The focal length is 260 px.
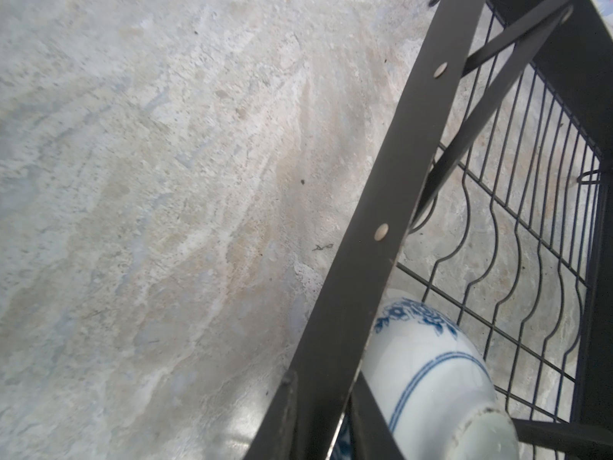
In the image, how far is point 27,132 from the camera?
120 mm

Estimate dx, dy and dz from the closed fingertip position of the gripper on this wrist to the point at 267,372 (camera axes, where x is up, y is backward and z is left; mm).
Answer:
(-22, -52, 27)

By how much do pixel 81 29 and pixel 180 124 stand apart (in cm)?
5.5

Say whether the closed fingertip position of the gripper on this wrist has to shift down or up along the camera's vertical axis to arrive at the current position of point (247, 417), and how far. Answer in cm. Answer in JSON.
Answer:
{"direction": "down", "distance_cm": 4.2}

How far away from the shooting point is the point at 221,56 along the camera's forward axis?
153mm

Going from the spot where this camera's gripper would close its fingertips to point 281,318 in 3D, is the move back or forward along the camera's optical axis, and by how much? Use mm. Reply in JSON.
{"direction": "forward", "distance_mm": 58}

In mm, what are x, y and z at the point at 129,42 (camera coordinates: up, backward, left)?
(88, -137, 88)

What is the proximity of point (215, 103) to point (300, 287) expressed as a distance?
0.361ft

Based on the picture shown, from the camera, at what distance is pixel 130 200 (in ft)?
0.429

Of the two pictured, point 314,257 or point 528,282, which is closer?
point 314,257

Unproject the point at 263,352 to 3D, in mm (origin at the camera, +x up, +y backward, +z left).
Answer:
(-65, -145, 23)

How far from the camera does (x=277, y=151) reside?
16.0cm

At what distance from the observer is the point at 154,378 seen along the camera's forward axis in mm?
127

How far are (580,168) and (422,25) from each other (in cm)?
25.6

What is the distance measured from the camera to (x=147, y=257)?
0.131 metres

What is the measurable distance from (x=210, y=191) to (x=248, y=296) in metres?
0.058

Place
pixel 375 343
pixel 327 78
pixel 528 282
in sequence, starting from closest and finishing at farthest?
pixel 375 343 → pixel 327 78 → pixel 528 282

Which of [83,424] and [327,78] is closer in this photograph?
[83,424]

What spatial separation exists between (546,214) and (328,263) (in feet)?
0.838

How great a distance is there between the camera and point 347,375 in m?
0.079

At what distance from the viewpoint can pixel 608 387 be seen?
20.1 centimetres

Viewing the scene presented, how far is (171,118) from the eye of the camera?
14.1cm

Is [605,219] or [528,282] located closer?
[528,282]

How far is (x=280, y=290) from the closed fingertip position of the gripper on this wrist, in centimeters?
6.6

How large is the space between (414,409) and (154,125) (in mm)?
167

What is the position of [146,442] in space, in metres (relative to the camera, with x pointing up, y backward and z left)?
(-0.093, -0.123, 0.074)

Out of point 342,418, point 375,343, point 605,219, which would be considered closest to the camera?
point 342,418
